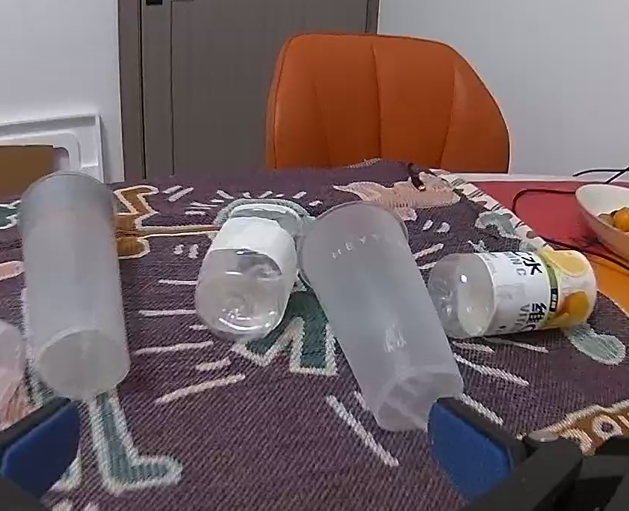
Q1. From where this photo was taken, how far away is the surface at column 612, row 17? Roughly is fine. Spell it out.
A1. Thirty-eight inches

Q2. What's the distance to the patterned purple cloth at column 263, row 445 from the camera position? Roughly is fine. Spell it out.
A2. Twelve inches

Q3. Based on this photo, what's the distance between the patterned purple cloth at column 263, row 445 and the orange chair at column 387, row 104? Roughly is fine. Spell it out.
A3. Thirty-one inches

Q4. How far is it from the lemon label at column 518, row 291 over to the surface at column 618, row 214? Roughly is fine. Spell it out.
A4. Thirteen inches

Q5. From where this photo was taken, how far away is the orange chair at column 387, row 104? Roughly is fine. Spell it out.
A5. Thirty-nine inches

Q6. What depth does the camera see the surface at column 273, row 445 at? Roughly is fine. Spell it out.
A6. Twelve inches

